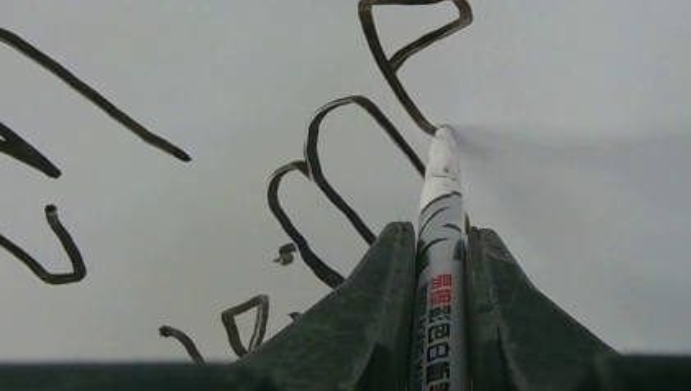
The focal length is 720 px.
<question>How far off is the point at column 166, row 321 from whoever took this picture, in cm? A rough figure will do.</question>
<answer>Around 21 cm.</answer>
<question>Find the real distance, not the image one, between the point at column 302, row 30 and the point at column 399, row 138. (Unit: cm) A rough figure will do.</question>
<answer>Around 4 cm.</answer>
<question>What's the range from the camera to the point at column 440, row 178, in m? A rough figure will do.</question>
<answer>Around 0.16 m.</answer>
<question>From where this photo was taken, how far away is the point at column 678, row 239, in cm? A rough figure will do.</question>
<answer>Around 20 cm.</answer>
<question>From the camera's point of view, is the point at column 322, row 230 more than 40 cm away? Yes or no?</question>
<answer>No.</answer>
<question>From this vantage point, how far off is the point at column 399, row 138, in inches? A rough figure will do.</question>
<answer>Around 7 in.</answer>
